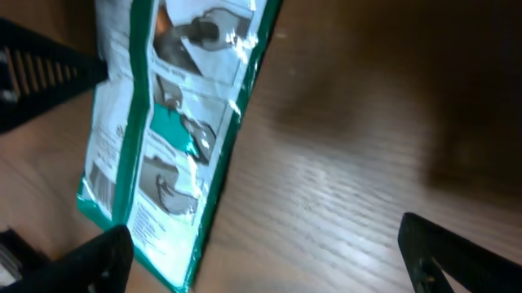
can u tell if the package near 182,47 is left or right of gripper Left
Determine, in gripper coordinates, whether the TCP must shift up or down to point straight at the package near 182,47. Up
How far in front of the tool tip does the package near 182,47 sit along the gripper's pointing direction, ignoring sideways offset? About 3.6in
